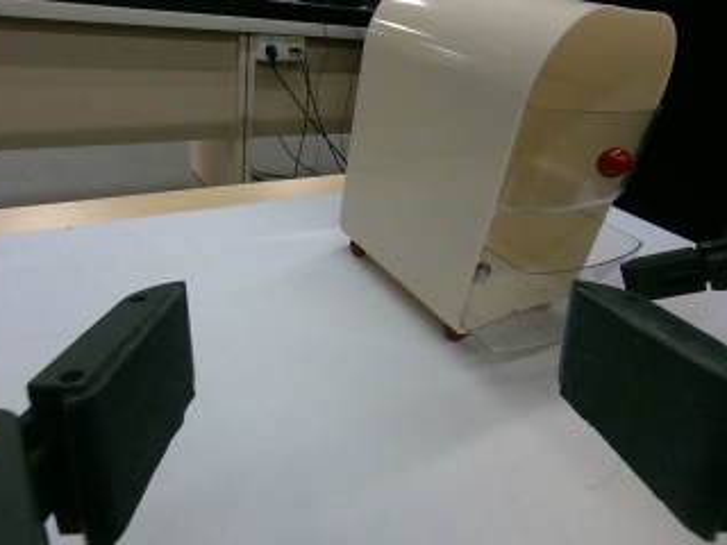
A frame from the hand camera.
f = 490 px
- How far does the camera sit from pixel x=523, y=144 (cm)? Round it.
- I'd say 27 cm.
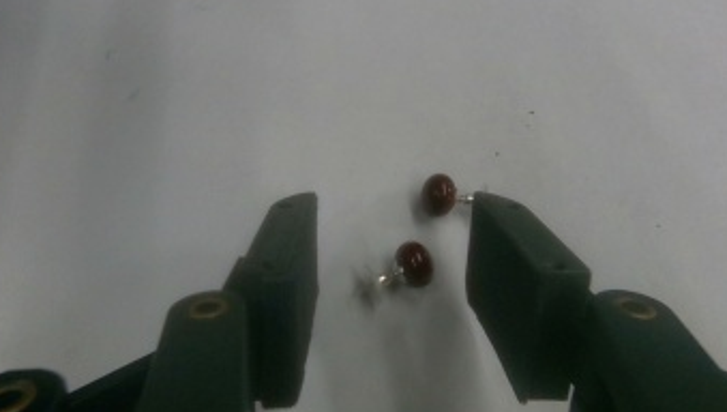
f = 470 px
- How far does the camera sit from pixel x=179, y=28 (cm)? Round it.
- I'd say 15 cm.
